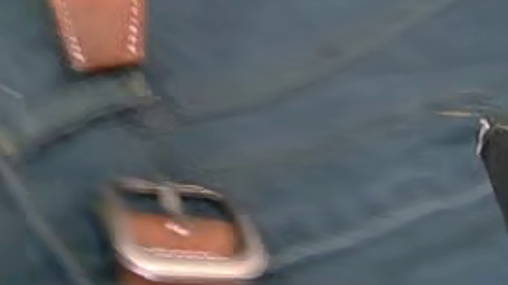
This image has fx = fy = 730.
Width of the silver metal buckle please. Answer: 4.0 cm
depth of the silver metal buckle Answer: 17.7 cm
